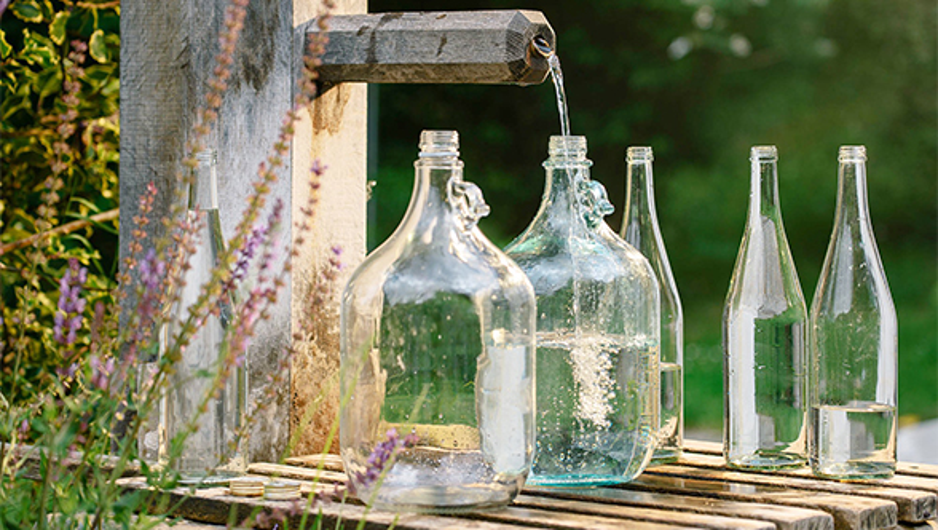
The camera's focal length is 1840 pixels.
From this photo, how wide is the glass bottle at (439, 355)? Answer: 0.17 metres
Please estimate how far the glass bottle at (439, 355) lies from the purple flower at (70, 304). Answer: 0.34 metres
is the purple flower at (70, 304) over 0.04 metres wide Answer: no
